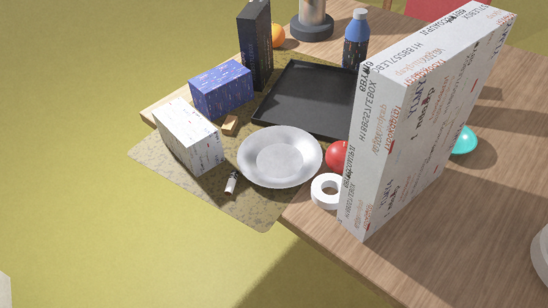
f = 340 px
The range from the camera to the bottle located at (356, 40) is 767mm.
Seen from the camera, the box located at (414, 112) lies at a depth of 363mm.
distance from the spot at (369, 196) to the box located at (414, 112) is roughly 135mm
